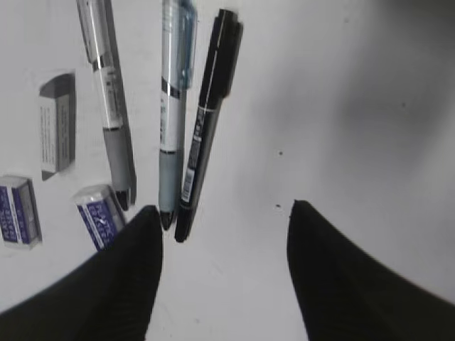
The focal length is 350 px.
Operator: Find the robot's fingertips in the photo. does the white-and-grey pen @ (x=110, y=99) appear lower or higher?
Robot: higher
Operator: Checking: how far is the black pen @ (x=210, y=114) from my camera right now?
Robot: approx. 18.6 centimetres
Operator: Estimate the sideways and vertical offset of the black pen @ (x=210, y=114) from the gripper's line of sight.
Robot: 0.7 centimetres to the left, 1.7 centimetres up
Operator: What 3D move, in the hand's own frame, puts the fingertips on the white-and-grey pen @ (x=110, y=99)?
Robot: 6.0 centimetres to the left, 2.4 centimetres up, 8.7 centimetres forward
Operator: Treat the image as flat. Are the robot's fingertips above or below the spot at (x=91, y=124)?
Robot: below
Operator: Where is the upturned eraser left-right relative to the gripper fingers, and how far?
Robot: 9.0 centimetres to the left
